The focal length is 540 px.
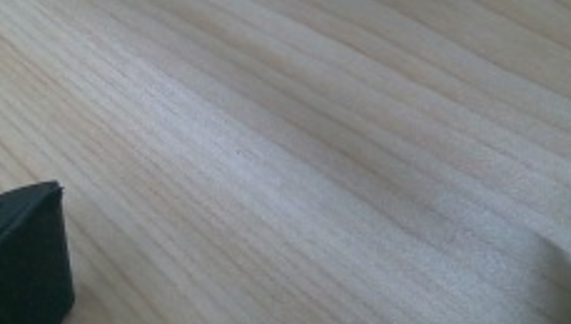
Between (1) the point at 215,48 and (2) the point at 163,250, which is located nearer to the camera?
(2) the point at 163,250

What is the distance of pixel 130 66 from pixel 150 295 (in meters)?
0.051

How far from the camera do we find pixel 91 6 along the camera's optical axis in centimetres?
12.6

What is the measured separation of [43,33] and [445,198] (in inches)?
3.72

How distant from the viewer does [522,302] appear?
0.095m

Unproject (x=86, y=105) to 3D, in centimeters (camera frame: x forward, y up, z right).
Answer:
(11.3, 1.2, -4.2)

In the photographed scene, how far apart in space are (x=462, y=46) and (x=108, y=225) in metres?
0.084

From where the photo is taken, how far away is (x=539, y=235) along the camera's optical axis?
0.101 meters

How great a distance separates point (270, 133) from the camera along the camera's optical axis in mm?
111

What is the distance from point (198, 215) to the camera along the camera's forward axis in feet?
0.336

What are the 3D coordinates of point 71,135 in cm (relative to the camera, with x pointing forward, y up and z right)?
(11.0, 0.5, -4.4)

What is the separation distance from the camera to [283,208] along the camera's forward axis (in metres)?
0.103

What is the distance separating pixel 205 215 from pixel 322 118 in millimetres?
31

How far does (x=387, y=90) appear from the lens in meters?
0.115

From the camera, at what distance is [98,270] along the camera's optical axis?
9.8 cm

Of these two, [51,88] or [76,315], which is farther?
[51,88]

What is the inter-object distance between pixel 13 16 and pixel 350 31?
0.255 ft

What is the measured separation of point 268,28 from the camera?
123 mm

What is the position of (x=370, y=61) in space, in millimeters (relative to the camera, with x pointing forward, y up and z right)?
(119, 22, 19)

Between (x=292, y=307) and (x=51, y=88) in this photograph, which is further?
(x=51, y=88)

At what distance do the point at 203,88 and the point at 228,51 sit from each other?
11 mm
